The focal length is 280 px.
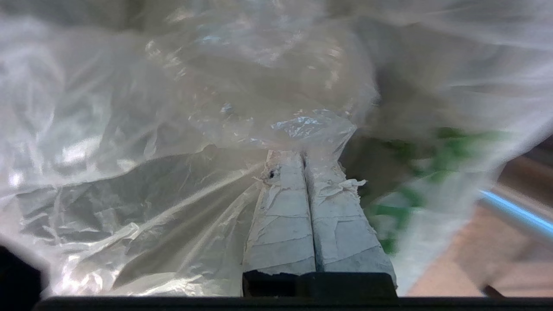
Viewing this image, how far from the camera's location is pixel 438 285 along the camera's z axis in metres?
0.743

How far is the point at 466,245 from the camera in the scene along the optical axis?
702 mm

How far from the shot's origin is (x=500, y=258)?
0.780 metres

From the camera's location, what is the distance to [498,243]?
747 mm
